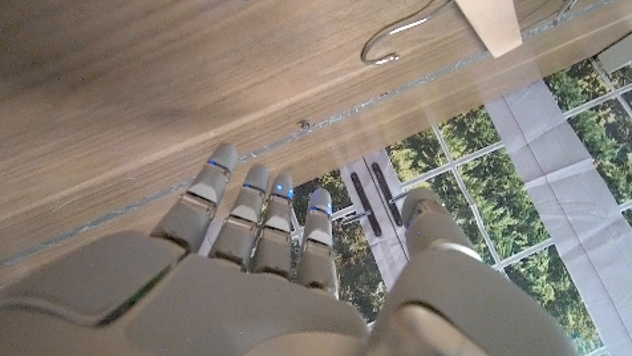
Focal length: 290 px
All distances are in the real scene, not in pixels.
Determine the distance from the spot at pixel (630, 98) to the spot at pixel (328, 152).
Roughly 26.7in
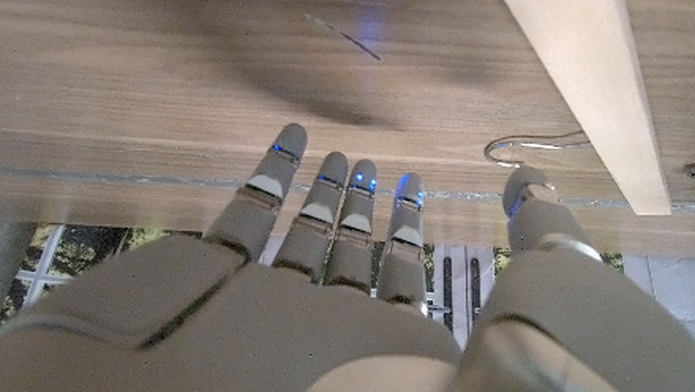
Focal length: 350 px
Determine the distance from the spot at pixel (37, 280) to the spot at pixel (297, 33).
Roughly 26.7in
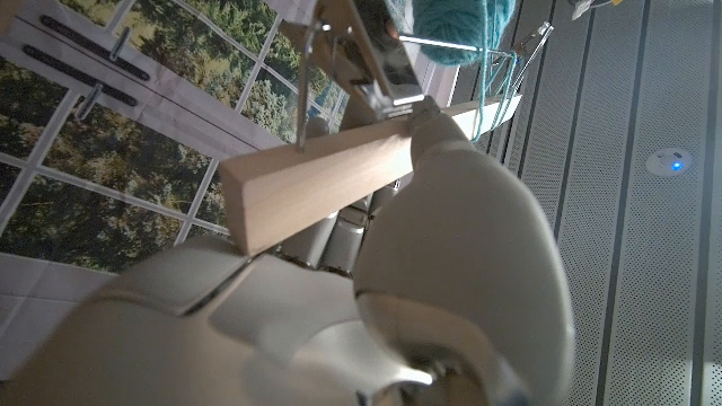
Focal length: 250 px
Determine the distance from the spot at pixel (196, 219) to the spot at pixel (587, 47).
Roughly 72.0in
